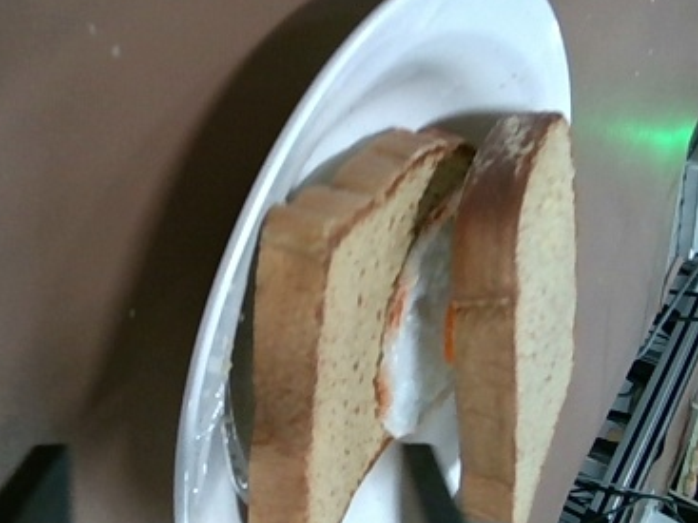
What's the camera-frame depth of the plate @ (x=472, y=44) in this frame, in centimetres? The camera is 22.9 centimetres from the plate @ (x=472, y=44).
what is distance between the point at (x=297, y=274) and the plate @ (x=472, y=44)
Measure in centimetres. About 10.9 centimetres.
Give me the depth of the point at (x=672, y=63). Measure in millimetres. I'd say 568 millimetres.
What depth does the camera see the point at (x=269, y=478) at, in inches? About 7.4 inches.
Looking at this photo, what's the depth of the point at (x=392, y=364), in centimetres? Somewhere near 23.0 centimetres.
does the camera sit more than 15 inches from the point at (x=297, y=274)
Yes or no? No.
